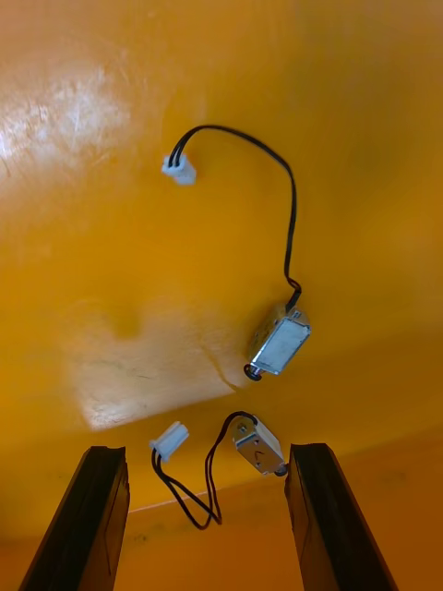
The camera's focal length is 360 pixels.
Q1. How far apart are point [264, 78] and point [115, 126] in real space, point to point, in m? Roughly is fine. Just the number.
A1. 0.04

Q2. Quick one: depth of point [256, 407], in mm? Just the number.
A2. 136

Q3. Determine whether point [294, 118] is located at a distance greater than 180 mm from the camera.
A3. no

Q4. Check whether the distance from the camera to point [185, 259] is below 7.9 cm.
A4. no

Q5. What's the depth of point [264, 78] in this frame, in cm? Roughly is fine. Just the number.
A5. 9

